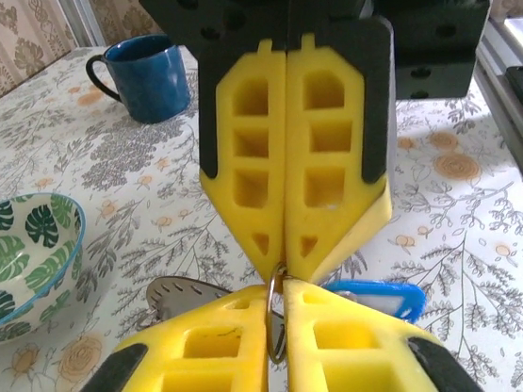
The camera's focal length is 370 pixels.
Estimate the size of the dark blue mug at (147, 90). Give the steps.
Real size ≈ 11.4 cm
Endpoints: (123, 41), (162, 120)
Size in the image = √((162 − 123)² + (120 − 41)²) = 88 px
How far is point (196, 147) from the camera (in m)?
0.41
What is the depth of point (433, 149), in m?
0.36
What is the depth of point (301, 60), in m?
0.09
